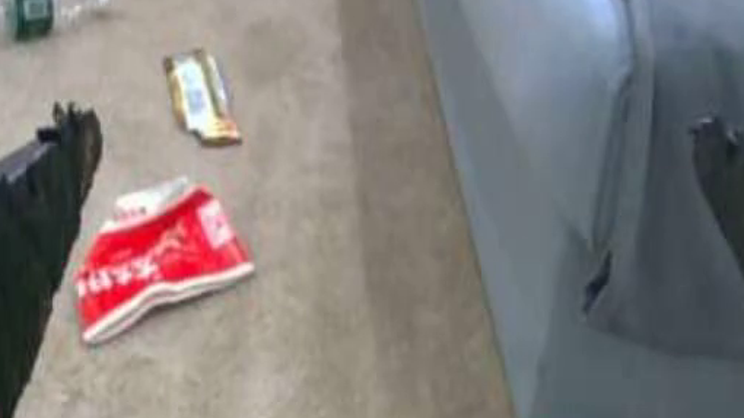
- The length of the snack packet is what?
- Looks like 15.3 centimeters.
